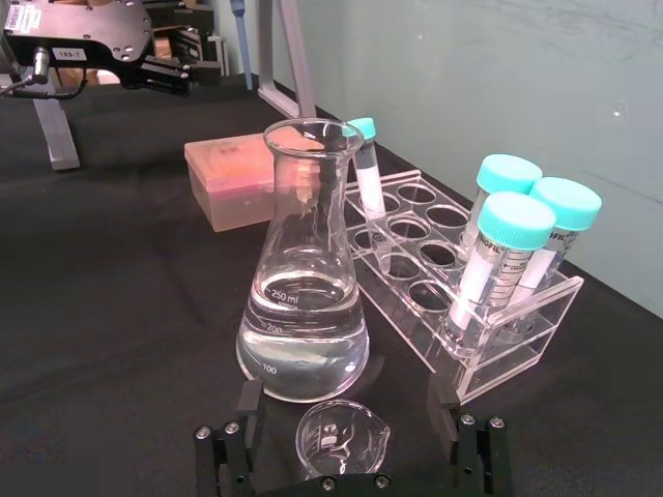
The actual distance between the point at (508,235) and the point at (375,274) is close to 13.7 centimeters.
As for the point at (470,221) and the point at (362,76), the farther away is the point at (362,76).
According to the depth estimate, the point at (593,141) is 58.1 centimeters from the camera.
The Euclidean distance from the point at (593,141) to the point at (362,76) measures 55.5 centimeters.
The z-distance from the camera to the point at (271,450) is 21.8 centimeters.
